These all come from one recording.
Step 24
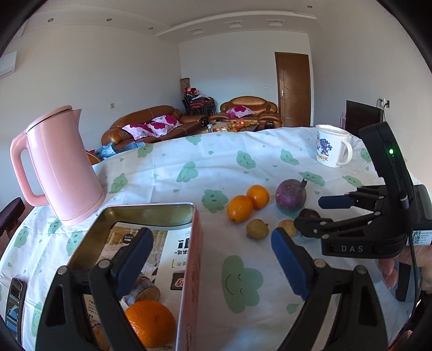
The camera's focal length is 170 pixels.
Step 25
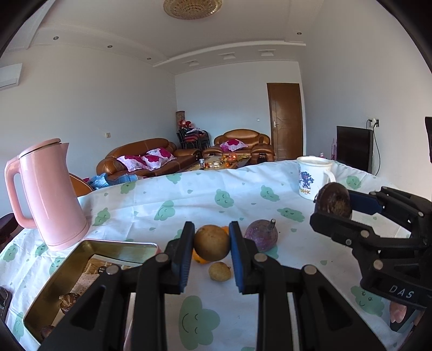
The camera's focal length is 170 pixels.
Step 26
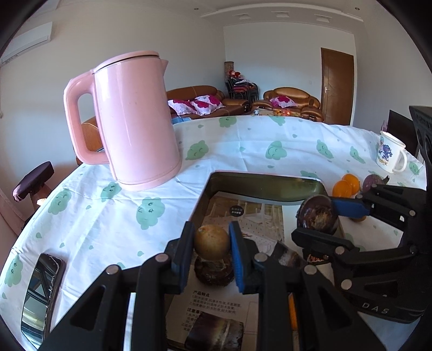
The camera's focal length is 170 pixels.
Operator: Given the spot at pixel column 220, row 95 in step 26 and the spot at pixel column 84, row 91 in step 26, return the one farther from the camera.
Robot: Looks like the spot at pixel column 220, row 95 in step 26.
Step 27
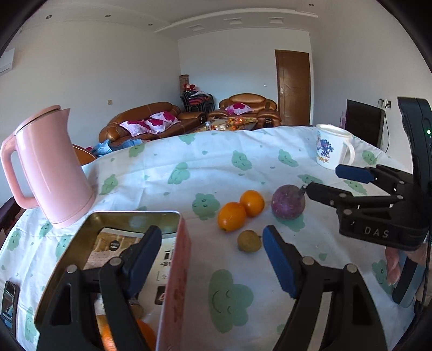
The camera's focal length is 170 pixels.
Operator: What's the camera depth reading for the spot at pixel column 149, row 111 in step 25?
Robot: About 335.3 centimeters.
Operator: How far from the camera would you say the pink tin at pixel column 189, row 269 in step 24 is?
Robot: Roughly 12.8 centimeters from the viewpoint.
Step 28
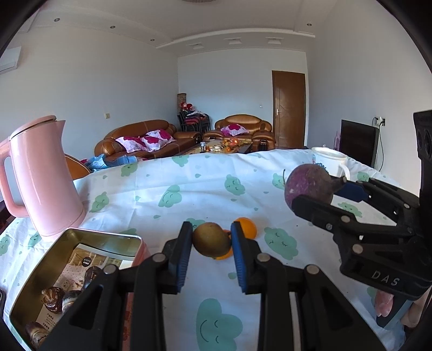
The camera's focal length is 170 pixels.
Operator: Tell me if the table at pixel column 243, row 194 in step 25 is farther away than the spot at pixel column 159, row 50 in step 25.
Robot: No.
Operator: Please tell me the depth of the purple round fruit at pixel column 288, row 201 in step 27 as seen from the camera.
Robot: About 19.8 centimeters from the camera.
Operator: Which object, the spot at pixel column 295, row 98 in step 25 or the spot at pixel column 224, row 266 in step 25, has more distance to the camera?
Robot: Farther: the spot at pixel column 295, row 98 in step 25
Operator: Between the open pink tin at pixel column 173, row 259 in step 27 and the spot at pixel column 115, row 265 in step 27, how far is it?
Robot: Roughly 7.0 centimeters.
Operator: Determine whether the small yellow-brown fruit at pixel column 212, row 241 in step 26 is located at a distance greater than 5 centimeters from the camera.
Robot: Yes.
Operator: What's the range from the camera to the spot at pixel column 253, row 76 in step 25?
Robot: Close to 357.8 centimeters.
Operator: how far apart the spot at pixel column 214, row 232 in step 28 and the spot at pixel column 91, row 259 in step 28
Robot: 20.6 centimeters or so.
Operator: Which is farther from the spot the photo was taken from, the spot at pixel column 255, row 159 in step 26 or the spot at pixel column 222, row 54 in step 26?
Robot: Looks like the spot at pixel column 222, row 54 in step 26.
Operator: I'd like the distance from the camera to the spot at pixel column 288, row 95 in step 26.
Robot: I'd estimate 303.6 centimeters.
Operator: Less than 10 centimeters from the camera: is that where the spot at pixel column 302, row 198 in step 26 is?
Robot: No.
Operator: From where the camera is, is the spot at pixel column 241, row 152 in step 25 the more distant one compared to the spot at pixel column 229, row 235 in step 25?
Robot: Yes.
